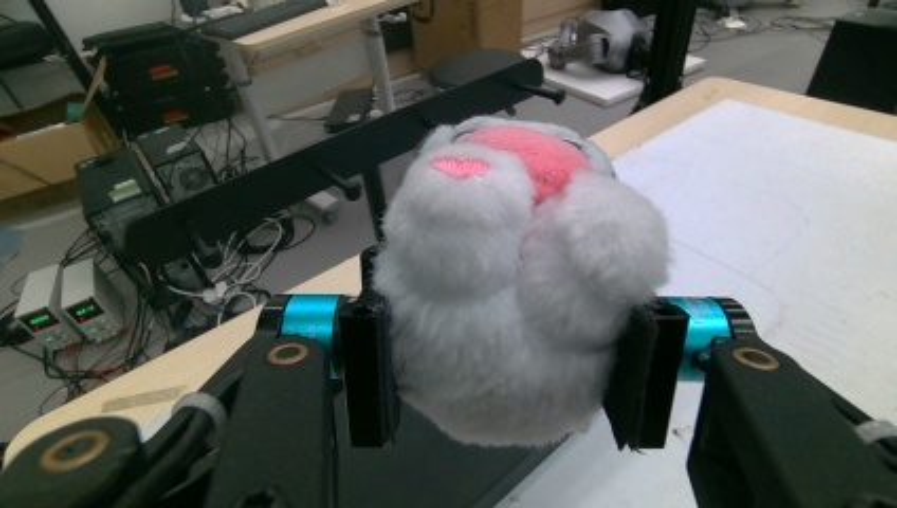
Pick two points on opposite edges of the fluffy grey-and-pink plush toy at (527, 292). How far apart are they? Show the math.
Physical span ≈ 4.6 cm
Endpoints: (386, 218), (616, 339)
Apparent span = √((616 - 386)² + (339 - 218)²) = 260 px
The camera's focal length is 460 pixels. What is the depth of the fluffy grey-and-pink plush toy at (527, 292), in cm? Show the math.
Distance = focal length · physical span / apparent span = 460 · 4.6 / 260 = 8.1 cm
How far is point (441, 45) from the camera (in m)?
2.335
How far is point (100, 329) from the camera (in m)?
1.286
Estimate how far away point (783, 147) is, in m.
0.534
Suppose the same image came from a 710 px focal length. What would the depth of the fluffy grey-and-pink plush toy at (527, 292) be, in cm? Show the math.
Distance = focal length · physical span / apparent span = 710 · 4.6 / 260 = 12.6 cm
